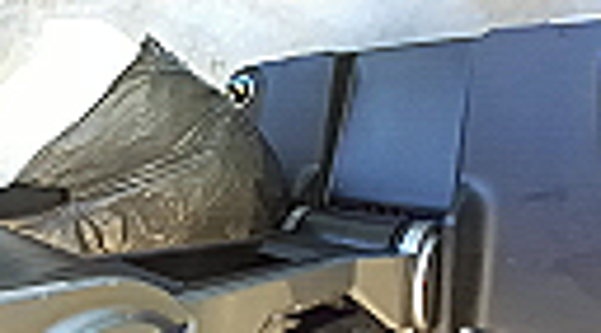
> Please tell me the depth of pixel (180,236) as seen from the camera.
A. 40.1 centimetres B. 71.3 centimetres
A
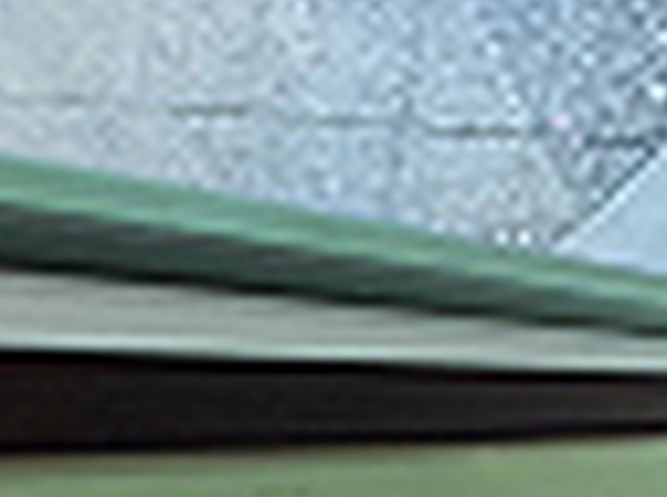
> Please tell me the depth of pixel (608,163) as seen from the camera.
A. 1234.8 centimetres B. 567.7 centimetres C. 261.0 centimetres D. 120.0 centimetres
D
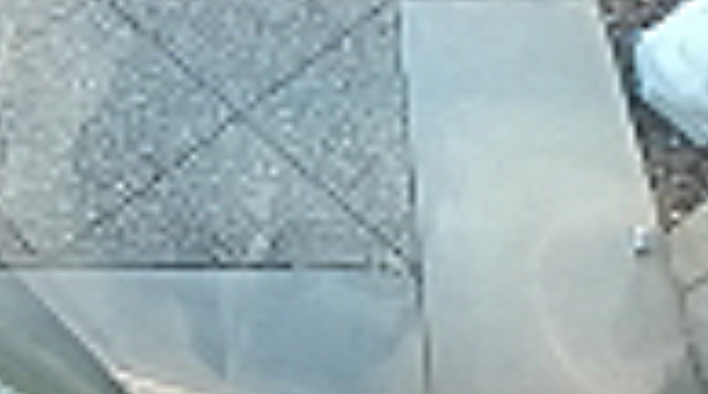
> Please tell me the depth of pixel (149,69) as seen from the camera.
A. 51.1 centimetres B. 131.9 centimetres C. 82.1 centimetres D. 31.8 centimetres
B
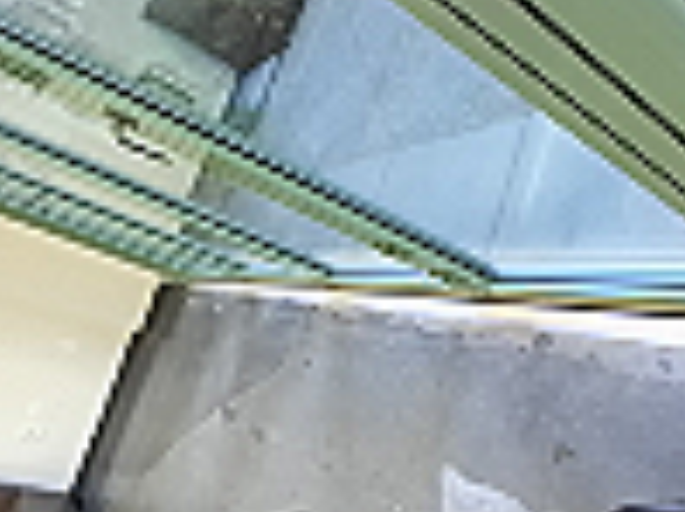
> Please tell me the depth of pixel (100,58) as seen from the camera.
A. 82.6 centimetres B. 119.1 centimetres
B
